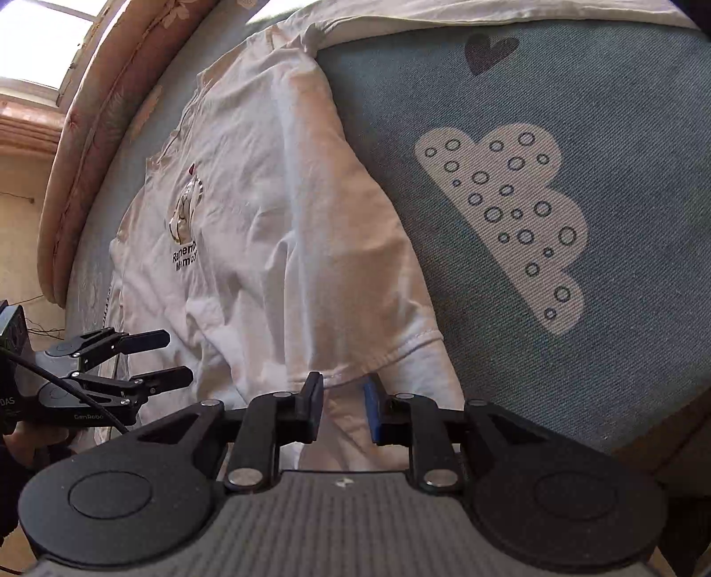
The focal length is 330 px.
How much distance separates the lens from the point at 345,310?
0.500ft

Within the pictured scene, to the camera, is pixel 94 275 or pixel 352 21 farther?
pixel 94 275

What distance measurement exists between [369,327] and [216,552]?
4.67 inches

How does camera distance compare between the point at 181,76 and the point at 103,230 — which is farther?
the point at 103,230

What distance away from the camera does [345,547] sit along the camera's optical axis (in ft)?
0.137

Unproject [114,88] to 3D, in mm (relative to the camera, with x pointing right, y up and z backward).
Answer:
(-646, 617, -612)

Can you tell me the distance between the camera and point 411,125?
0.585ft

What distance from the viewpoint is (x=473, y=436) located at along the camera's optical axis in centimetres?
7.6

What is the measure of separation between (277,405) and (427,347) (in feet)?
0.250

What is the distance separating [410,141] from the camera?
7.01 inches

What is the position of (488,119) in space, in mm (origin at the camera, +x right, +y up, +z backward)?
(79, 103, -148)

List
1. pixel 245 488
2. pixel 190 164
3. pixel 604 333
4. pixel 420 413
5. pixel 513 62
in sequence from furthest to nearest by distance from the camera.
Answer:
1. pixel 190 164
2. pixel 513 62
3. pixel 604 333
4. pixel 420 413
5. pixel 245 488

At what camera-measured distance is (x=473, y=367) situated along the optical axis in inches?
5.88

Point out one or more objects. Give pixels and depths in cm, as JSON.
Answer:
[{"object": "floral headboard cushion", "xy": [102, 133], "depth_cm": 70.6}, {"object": "blue-grey sheet", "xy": [578, 111], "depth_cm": 11.7}]

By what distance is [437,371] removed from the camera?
0.457ft

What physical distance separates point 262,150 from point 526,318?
0.239 meters

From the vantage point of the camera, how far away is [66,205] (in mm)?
853

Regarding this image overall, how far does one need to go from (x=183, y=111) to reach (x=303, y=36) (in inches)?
11.72
